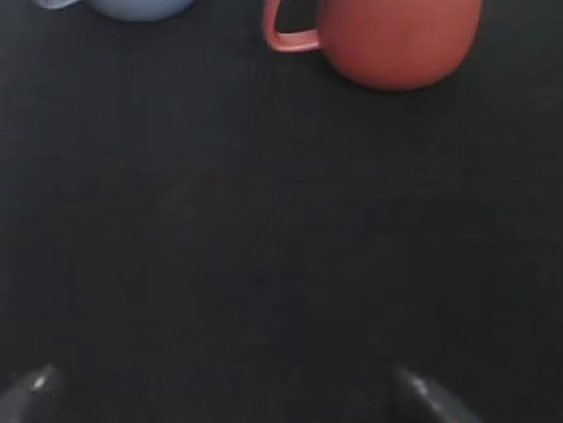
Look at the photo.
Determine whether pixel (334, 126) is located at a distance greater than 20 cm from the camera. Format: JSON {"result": true}
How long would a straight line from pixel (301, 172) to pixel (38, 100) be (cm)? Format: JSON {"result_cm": 15.6}
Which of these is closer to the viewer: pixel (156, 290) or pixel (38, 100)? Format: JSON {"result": "pixel (156, 290)"}
